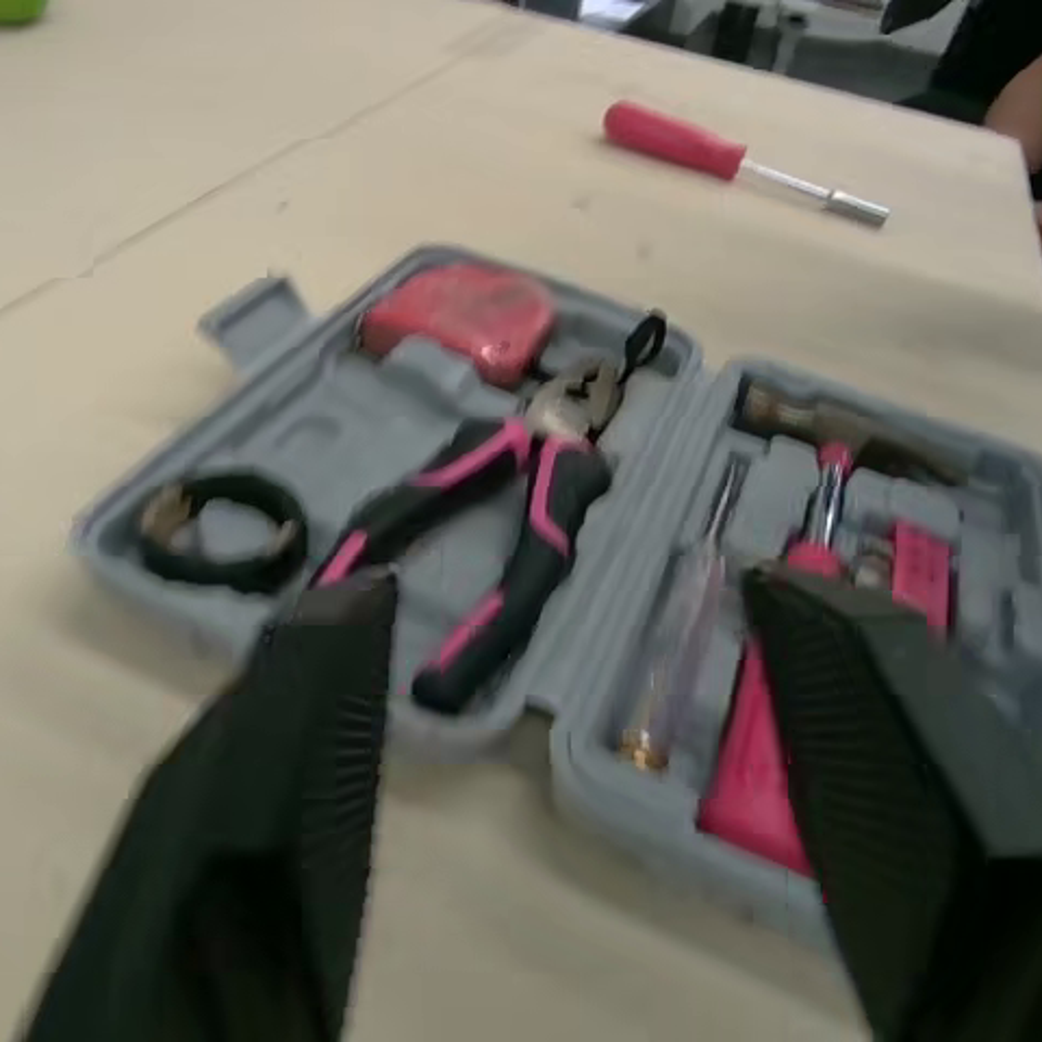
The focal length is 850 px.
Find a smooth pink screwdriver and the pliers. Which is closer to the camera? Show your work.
Smooth pink screwdriver: at (637, 129), depth ≈ 51.6 cm
Pliers: at (545, 443), depth ≈ 26.2 cm
Depths: 26.2 < 51.6
Closer to the camera: pliers
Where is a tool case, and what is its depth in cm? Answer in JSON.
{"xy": [324, 417], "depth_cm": 26.4}
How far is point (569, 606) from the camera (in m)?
0.21
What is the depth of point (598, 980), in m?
0.17
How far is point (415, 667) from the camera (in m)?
0.20
